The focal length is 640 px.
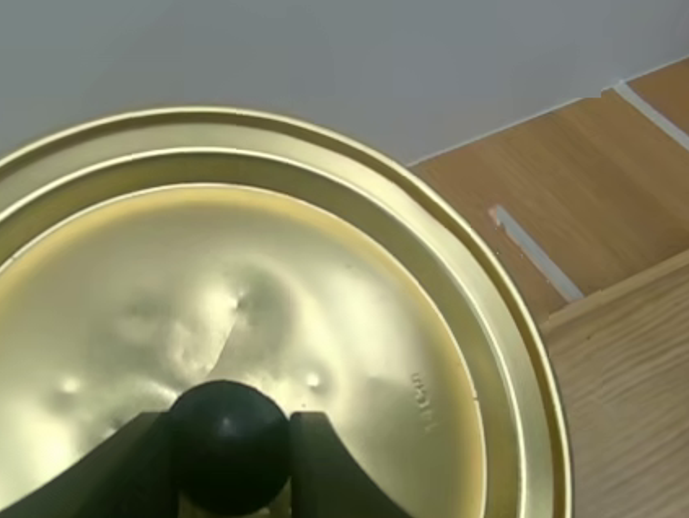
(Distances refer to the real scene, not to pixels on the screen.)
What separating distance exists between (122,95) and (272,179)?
0.543ft

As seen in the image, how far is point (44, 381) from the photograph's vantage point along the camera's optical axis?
0.137m

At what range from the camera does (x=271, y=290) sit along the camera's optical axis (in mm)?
153

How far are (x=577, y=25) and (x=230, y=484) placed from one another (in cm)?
40.9

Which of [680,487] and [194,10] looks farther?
[680,487]

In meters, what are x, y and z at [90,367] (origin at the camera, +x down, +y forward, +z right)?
(0.025, 0.140, -0.058)

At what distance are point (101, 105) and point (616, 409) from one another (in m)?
0.303

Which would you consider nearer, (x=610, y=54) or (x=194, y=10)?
(x=194, y=10)

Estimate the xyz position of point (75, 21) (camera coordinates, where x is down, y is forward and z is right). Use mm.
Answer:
(-96, 252, -109)

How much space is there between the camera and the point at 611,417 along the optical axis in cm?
34.0

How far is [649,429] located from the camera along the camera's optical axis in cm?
33.7

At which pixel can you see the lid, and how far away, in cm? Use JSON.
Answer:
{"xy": [95, 313], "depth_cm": 14.4}

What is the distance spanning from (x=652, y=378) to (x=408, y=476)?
10.24 inches

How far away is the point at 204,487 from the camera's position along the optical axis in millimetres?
118

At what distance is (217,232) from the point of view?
0.508 ft

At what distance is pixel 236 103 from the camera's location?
1.083ft

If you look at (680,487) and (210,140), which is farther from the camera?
(680,487)

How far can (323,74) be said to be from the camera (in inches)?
13.65
